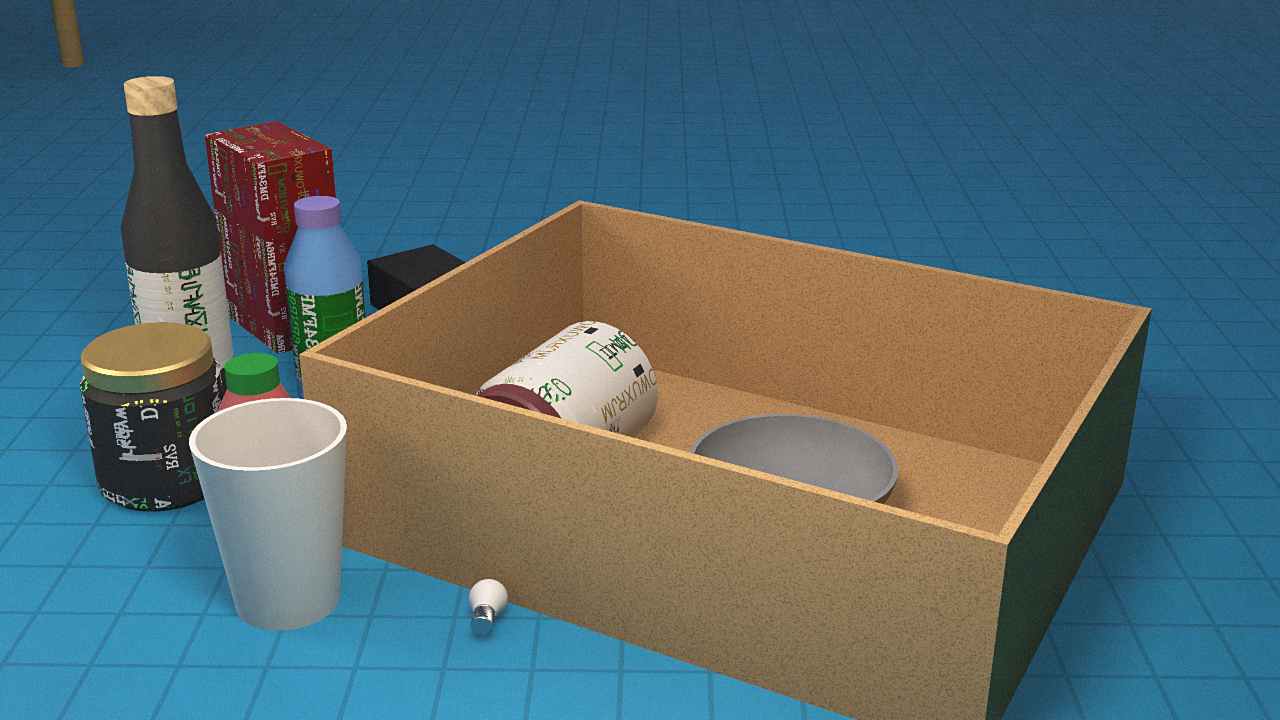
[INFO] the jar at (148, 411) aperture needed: 76 mm
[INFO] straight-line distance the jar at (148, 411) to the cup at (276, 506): 163 mm
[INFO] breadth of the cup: 68 mm
